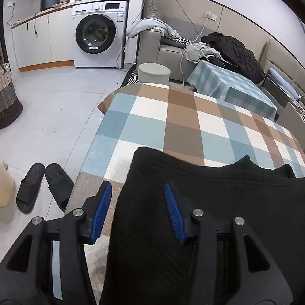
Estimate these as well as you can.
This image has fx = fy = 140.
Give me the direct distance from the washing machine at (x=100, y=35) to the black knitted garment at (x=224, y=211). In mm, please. approximately 1961 millimeters
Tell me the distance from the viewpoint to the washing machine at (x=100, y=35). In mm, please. approximately 1223 millimeters
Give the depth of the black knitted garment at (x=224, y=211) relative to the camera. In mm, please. approximately 160 millimeters
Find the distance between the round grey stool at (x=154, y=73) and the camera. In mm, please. approximately 1135 millimeters
